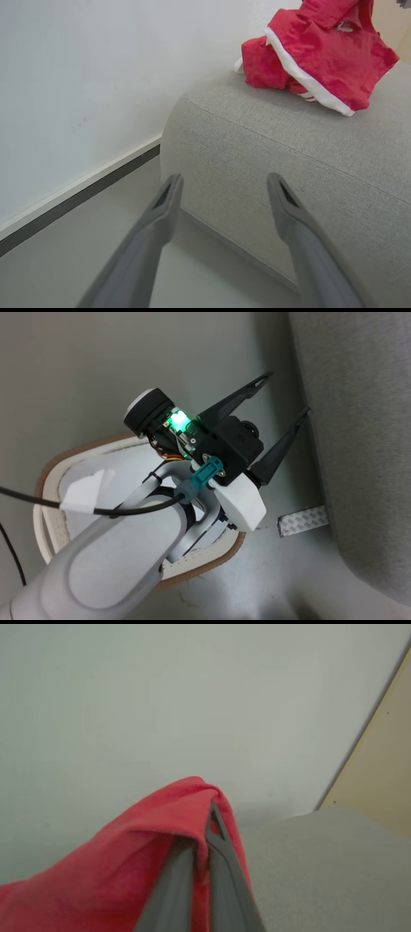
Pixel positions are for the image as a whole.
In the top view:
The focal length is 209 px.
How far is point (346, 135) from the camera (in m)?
0.284
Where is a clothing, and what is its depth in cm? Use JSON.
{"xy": [322, 55], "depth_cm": 28.1}
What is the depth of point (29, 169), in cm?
38.7
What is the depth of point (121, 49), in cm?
44.1
